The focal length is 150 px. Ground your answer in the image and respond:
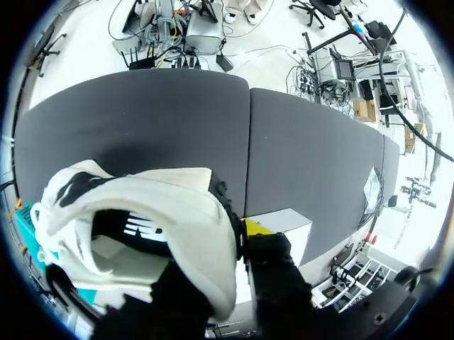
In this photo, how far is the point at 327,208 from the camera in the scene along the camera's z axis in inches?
19.78

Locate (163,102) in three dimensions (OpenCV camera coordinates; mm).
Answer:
(-153, -145, 293)

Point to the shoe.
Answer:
(142, 220)

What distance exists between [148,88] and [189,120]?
13.3 cm

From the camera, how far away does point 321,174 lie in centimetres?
45.6

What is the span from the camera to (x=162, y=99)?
0.291m

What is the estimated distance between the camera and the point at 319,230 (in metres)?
0.514

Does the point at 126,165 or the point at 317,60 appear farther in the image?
the point at 317,60

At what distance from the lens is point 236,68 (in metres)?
1.050

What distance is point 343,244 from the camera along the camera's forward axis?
205.6 centimetres

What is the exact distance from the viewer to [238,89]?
1.106 ft

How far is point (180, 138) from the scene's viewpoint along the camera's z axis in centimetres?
31.8

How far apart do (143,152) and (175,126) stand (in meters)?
0.095

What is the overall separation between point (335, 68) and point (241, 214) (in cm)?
162.2

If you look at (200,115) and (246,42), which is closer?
(200,115)

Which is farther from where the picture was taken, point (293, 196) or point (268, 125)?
point (293, 196)

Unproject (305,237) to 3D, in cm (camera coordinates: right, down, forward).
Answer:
(21.0, 19.6, 34.6)

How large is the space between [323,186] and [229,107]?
427 millimetres
